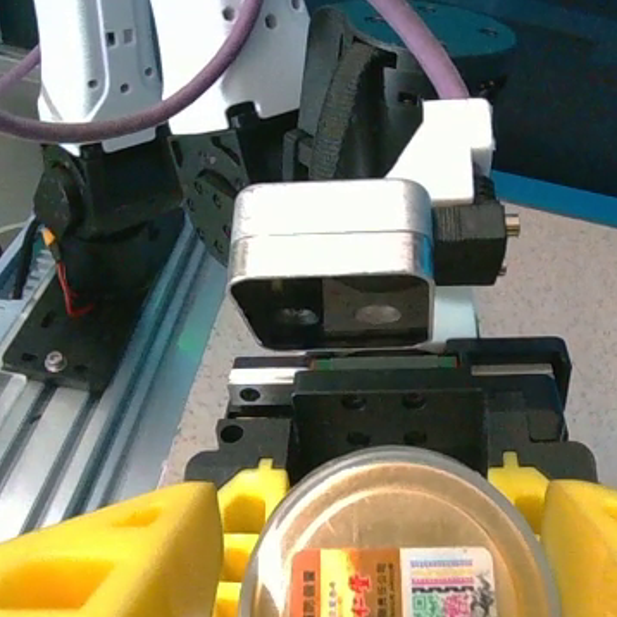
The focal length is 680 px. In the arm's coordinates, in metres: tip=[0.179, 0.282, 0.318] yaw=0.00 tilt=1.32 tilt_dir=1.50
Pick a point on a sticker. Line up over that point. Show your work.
Sticker: at (398, 604)
Where the gripper would land: (381, 516)
Error right in the picture ≈ 0.001 m
Error up in the picture ≈ -0.013 m
Picture right, in the arm's axes = (cos(yaw), sin(yaw)) = (cos(0.00), sin(0.00)) = (1.000, 0.000)
Picture up, in the arm's axes = (-sin(yaw), cos(yaw)) = (0.000, 1.000)
Move = error right * picture right + error up * picture up = 0.001 * (1.000, 0.000) + (-0.013) * (0.000, 1.000) = (0.001, -0.013) m
Goal = tip + move = (0.179, 0.282) + (0.001, -0.013) = (0.180, 0.269) m
Length of the move = sqrt(0.001^2 + (-0.013)^2) = 0.013 m
Lined up before moving (within 0.02 m)? 0.013 < 0.02, so yes
